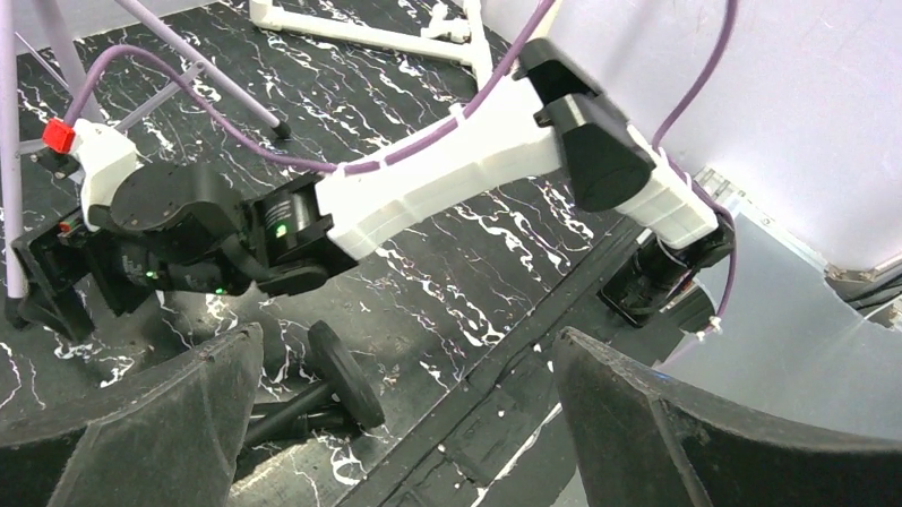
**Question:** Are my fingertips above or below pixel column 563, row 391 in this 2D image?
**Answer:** Above

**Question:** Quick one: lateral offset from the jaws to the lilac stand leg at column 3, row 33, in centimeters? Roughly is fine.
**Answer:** 32 centimeters to the left

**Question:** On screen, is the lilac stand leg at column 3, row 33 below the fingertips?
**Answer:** No

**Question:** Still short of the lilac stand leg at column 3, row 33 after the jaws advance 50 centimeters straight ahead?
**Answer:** No

